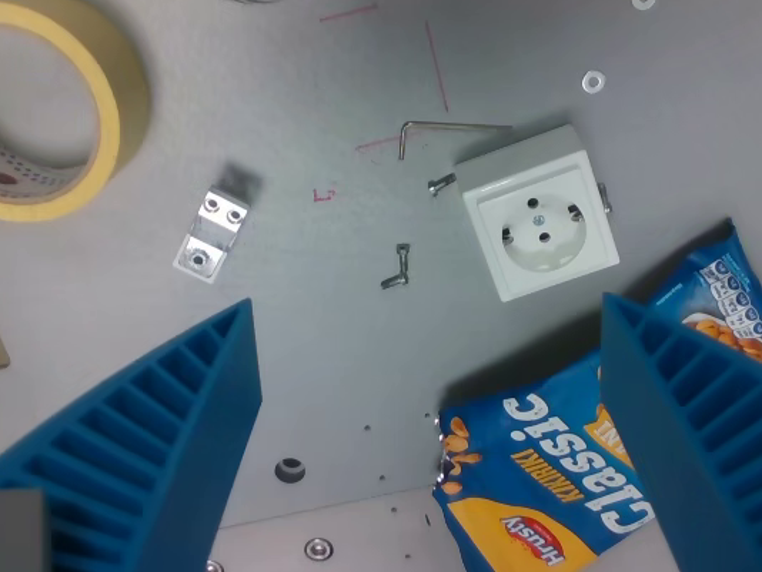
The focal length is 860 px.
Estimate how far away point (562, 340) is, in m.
0.492
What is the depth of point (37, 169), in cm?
44.1
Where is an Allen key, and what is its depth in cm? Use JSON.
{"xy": [453, 126], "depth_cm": 43.9}
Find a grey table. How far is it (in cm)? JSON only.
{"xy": [316, 375], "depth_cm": 49.9}
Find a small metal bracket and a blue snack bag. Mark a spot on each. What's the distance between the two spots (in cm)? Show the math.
Small metal bracket: at (214, 233), depth ≈ 43.6 cm
Blue snack bag: at (588, 475), depth ≈ 48.0 cm
Gap in the image plane ≈ 23.8 cm
Depth gap = 48.0 - 43.6 = 4.4 cm
Distance = sqrt(gap in the image plane^2 + depth gap^2) = sqrt(23.8^2 + 4.4^2) = 24.2 cm
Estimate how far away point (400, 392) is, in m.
0.505
